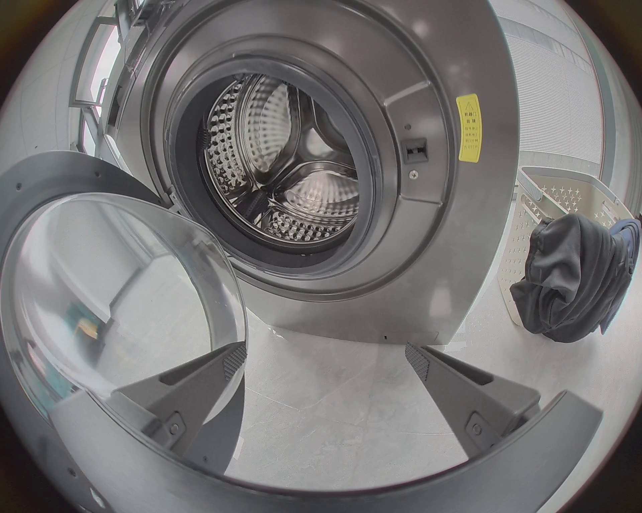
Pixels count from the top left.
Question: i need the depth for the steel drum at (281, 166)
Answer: Around 46.0 centimetres

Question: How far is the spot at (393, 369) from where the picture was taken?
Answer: Around 37.3 centimetres

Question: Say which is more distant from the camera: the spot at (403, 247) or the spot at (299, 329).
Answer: The spot at (299, 329)

